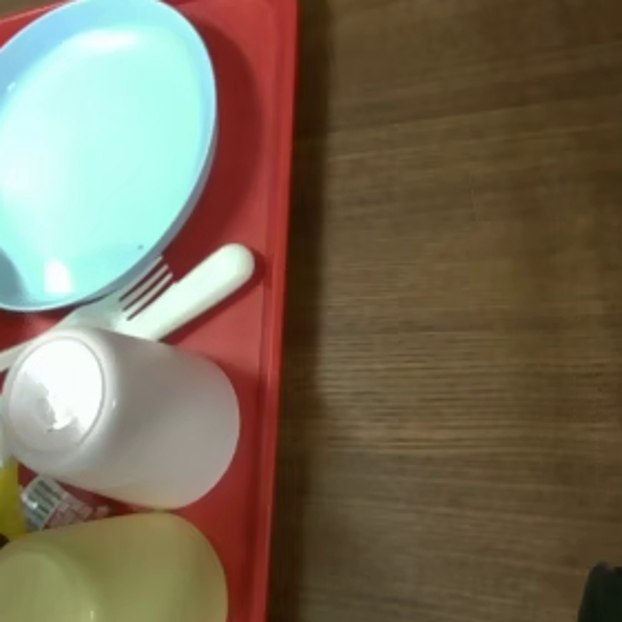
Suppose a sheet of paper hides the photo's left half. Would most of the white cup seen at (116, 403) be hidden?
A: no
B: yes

B

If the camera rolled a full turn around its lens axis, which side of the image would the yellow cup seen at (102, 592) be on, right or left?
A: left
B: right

A

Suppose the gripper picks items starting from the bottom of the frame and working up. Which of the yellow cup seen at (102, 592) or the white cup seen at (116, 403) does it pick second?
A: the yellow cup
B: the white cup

B

